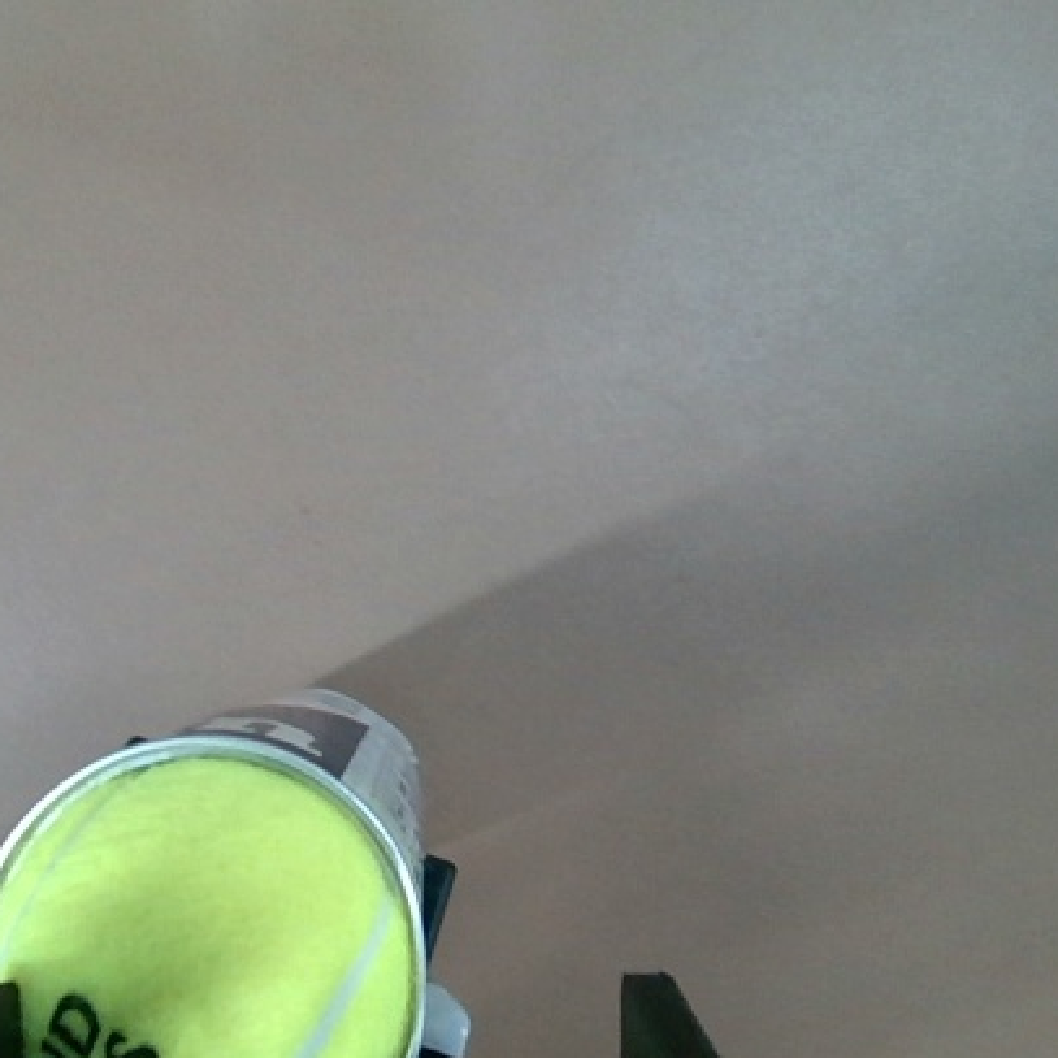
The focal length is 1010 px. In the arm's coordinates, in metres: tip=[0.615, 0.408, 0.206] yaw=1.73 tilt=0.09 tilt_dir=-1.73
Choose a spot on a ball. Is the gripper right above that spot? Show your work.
Ball: at (209, 989)
Spot straight below the gripper: (327, 994)
Error right in the picture ~ -0.015 m
Error up in the picture ~ 0.008 m
Picture right, in the arm's axes = (cos(yaw), sin(yaw)) = (cos(1.73), sin(1.73)) = (-0.159, 0.987)
Picture up, in the arm's axes = (-sin(yaw), cos(yaw)) = (-0.987, -0.159)
Move = error right * picture right + error up * picture up = -0.015 * (-0.159, 0.987) + 0.008 * (-0.987, -0.159) = (-0.006, -0.016) m
Goal = tip + move = (0.615, 0.408) + (-0.006, -0.016) = (0.609, 0.392) m
Distance to move = sqrt((-0.006)**2 + (-0.016)**2) = 0.017 m
Lined up (within 0.02 m)? 0.017 < 0.02, so yes
